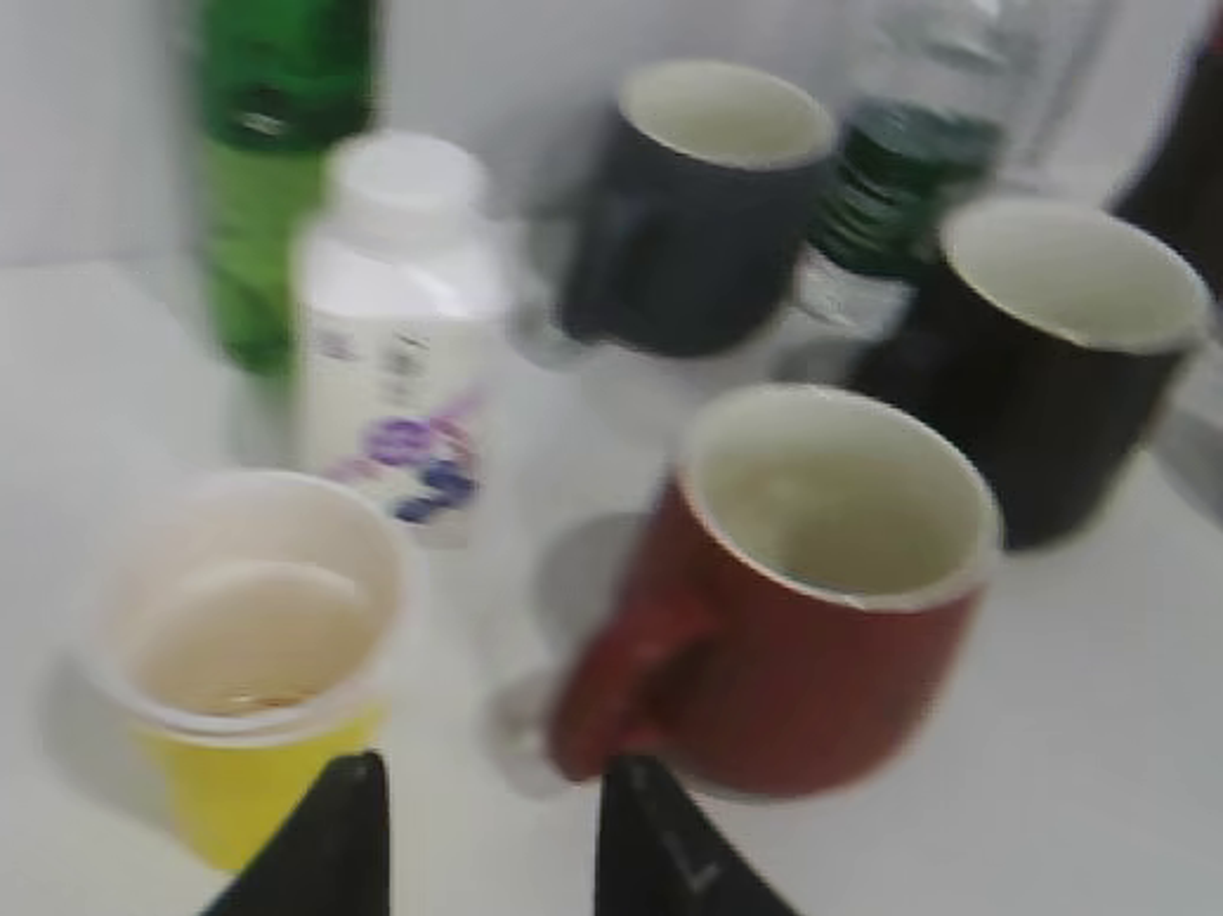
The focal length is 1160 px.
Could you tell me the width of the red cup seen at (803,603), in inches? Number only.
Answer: 3.2
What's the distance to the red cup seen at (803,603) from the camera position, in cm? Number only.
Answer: 26.1
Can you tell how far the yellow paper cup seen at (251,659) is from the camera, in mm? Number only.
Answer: 285
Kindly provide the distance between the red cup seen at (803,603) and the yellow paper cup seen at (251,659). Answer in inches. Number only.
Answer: 5.2
